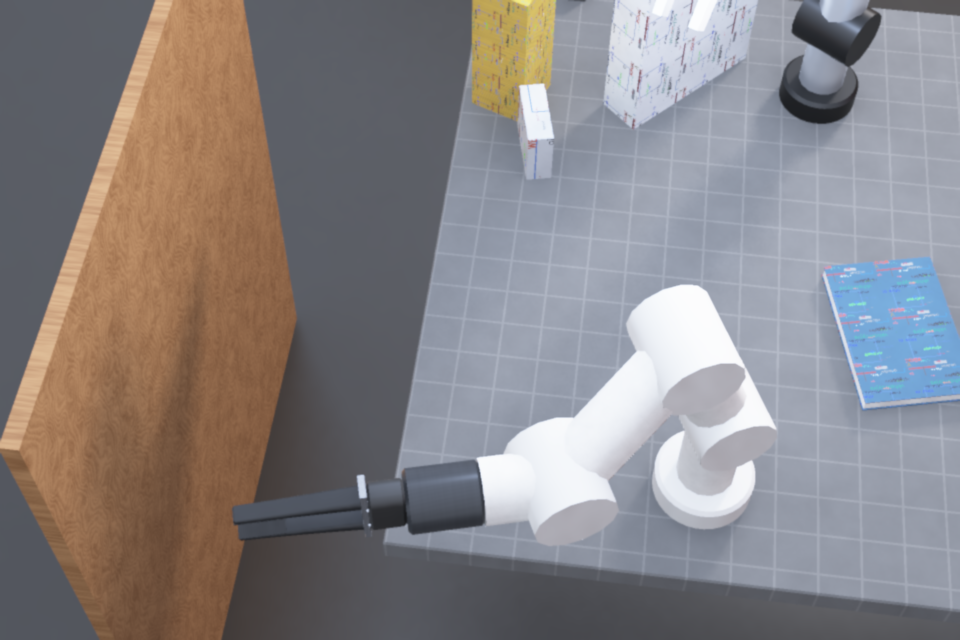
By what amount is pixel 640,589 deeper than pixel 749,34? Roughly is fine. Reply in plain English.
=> Estimated 0.6 m.
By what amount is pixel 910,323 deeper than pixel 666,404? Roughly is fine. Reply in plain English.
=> Estimated 0.4 m.
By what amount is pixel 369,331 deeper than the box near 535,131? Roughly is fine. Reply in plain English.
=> Estimated 1.0 m.
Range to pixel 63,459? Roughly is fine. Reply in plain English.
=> Close to 1.5 m.
